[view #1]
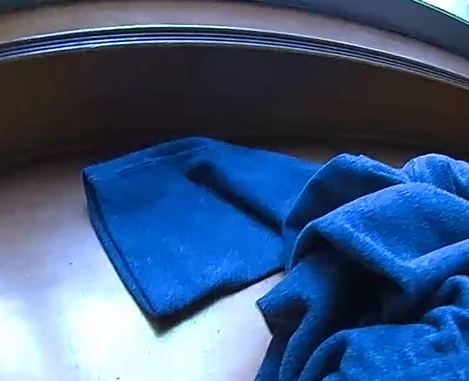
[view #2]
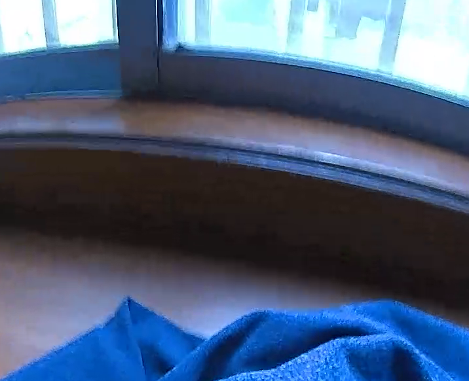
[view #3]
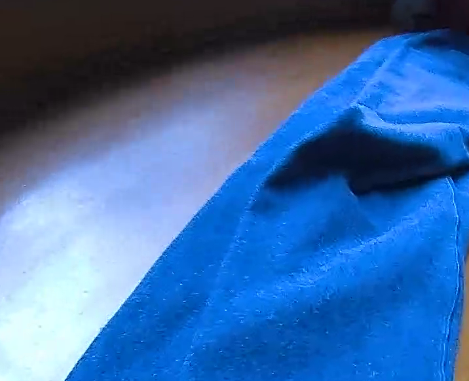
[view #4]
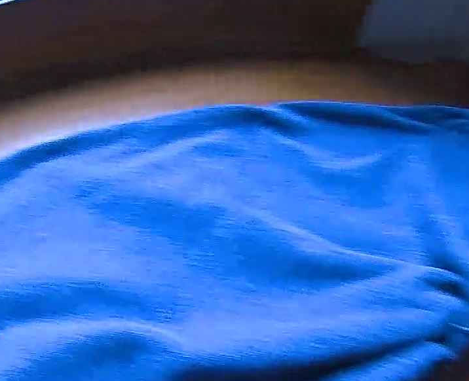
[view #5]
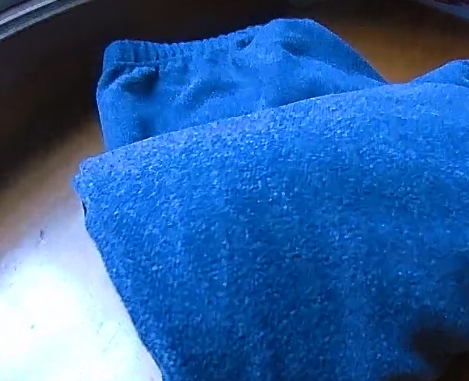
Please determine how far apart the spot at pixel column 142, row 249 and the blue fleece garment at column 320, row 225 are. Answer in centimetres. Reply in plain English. 3.8 cm or so.
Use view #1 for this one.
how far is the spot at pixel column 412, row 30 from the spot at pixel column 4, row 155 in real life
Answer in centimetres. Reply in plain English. 40.8 cm
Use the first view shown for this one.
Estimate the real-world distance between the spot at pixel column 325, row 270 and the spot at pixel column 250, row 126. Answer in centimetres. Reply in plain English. Best guess: 18.5 cm.
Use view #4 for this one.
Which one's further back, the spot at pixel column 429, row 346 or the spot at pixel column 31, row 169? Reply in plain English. The spot at pixel column 31, row 169.
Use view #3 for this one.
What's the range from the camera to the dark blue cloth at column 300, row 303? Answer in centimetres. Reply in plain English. 16.3 cm or so.
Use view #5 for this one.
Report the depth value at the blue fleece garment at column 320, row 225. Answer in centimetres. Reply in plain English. 8.7 cm or so.
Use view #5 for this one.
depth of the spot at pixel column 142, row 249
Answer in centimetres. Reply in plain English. 8.2 cm, roughly.
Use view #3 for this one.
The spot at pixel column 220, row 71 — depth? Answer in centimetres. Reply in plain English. The camera is 34.1 cm from the spot at pixel column 220, row 71.
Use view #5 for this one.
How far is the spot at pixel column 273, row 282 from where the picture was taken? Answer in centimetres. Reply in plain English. Roughly 8.1 cm from the viewpoint.
